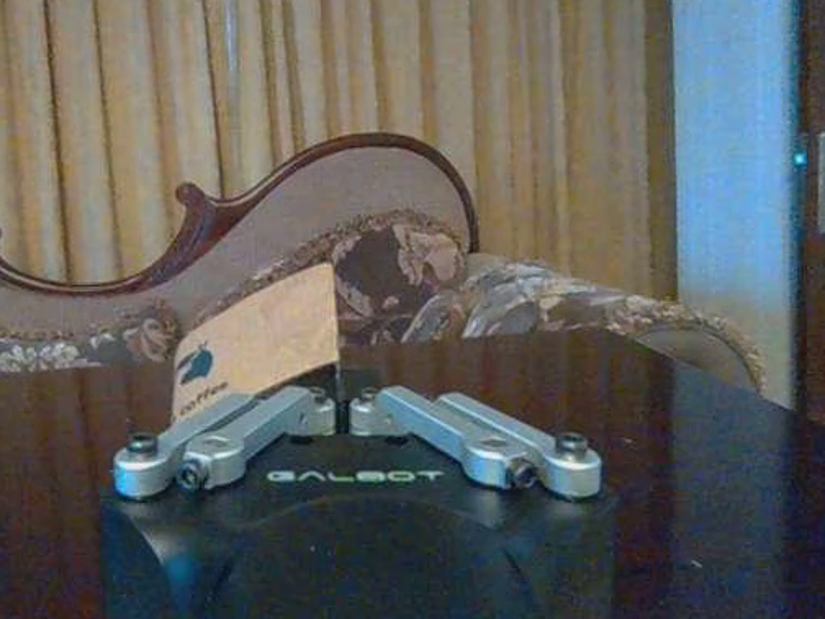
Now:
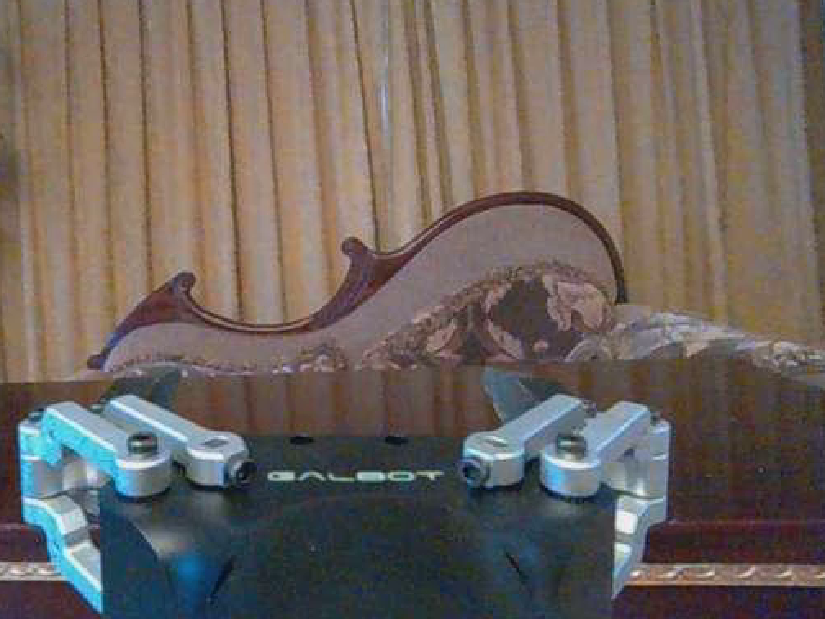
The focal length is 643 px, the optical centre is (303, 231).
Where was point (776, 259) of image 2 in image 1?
[614, 206]
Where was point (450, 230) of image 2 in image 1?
[298, 174]
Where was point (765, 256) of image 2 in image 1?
[605, 203]
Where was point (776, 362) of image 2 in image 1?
[631, 320]
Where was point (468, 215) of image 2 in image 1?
[319, 158]
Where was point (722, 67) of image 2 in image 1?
[574, 12]
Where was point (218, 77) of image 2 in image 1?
out of view
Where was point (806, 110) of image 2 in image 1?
[646, 60]
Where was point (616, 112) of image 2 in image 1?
[472, 53]
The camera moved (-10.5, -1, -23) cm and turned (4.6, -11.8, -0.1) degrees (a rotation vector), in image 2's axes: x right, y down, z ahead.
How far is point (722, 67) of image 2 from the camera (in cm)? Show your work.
Same point in image 1: (574, 12)
Lens distortion: small
Without the rotation = (574, 12) rotated by (-4.6, 11.8, 0.1) degrees = (738, 47)
Shift in y = 47 − 67 = -20 px
Pixels from centre = 47 − 231 = -184 px
Depth = (focal length × move down − pixels from centre × move ahead) ÷ shift = (643 × (-1) − (-184) × (-23)) ÷ (-20) = (-643 − 4232) ÷ (-20) = -4875 ÷ (-20) = 243.8 cm
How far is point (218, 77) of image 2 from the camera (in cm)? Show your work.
Same point in image 1: out of view, so can't triangulate
Estimated depth ≈ 259.0 cm
